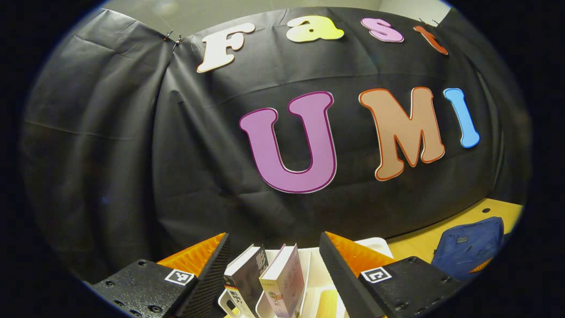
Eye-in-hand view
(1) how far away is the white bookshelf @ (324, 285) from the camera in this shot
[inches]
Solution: Approximately 13.0 in.
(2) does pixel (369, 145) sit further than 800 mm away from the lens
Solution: No.
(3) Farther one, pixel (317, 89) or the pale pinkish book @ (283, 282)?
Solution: Pixel (317, 89).
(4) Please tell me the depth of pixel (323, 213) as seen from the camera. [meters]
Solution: Approximately 0.527 m.
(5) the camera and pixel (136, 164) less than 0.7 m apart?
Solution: Yes.
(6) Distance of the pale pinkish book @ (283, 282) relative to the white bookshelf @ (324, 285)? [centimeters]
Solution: Approximately 19.1 cm.
